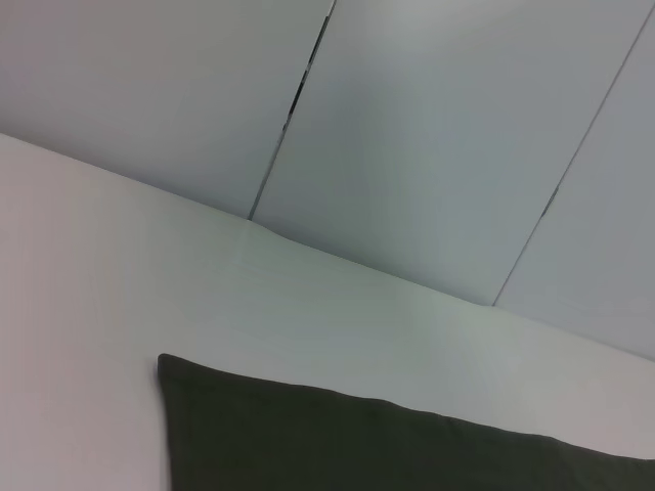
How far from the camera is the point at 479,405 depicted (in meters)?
0.584

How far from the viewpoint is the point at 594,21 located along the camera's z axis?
0.800 meters

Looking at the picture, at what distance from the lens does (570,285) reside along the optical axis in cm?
93.2

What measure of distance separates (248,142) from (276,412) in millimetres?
454

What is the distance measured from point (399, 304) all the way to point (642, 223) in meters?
0.408

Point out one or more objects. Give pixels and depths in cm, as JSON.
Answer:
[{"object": "navy green shirt", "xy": [389, 450], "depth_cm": 44.4}]

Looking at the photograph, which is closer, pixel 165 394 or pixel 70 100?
pixel 165 394

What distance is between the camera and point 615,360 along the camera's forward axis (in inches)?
36.06

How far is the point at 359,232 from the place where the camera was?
2.828ft

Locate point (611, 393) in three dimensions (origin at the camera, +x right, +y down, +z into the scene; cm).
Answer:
(35.7, 17.8, 77.4)

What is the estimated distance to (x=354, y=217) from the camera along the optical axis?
0.854 meters

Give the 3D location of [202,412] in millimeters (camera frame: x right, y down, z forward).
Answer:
(-76, 105, 400)

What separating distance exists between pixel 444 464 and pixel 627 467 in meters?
0.229

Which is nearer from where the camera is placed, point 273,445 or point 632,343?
point 273,445

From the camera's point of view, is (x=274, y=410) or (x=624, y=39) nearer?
(x=274, y=410)

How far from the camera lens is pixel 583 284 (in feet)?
3.066

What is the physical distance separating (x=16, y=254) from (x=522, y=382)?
51.7 centimetres

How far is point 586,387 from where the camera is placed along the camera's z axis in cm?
75.6
